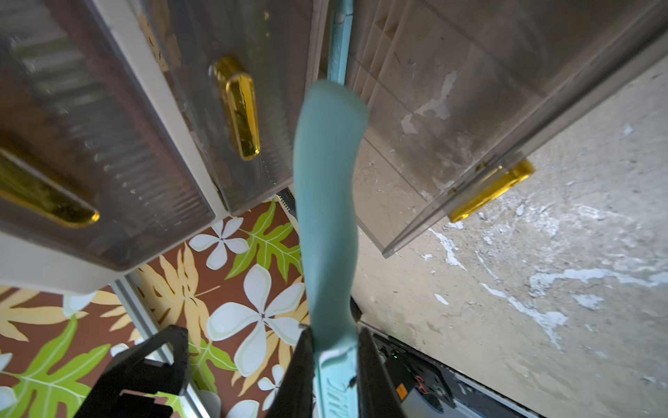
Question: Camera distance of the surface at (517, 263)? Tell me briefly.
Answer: Roughly 184 mm from the viewpoint.

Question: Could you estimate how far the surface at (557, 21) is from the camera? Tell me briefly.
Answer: 110 mm.

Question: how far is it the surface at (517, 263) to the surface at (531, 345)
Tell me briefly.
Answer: Looks like 87 mm.

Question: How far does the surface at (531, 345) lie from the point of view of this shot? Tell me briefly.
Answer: Roughly 211 mm.

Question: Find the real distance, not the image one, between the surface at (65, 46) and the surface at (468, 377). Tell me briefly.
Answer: Roughly 453 mm.

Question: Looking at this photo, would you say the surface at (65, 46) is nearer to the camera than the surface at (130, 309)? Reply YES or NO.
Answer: YES

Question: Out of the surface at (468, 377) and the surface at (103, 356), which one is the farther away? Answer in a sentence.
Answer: That's the surface at (103, 356).

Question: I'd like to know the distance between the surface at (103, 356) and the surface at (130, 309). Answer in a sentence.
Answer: My estimate is 110 mm.

